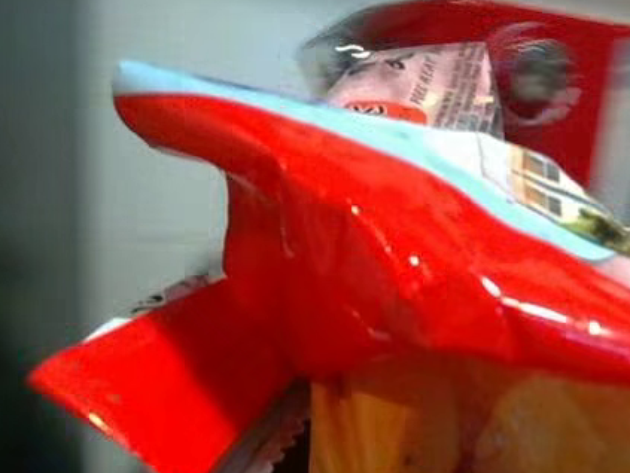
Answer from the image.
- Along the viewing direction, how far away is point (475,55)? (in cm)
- Its depth is about 12.0 centimetres.
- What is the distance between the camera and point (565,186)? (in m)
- Around 0.076 metres.
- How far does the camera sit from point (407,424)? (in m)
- Its depth is about 0.061 metres.
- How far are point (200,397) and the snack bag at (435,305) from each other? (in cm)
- roughly 2.7 centimetres
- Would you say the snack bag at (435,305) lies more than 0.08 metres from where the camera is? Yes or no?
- No.
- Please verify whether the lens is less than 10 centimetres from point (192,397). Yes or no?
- Yes.
